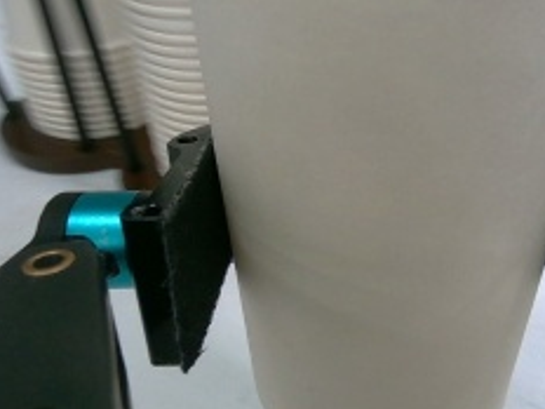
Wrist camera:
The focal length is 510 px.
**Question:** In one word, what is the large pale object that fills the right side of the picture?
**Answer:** Cup

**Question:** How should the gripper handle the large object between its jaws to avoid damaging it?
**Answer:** Grip gently to avoid crushing

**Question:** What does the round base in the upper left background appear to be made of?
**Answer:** Brown wood

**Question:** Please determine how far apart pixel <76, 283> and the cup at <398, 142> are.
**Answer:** I'd say 4.4 cm.

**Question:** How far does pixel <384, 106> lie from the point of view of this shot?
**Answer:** 6.2 cm, roughly.

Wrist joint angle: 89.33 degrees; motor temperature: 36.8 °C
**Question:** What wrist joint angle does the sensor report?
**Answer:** The reported wrist joint angle is 89.33 degrees.

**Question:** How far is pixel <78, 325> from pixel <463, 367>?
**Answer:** About 6.3 cm.

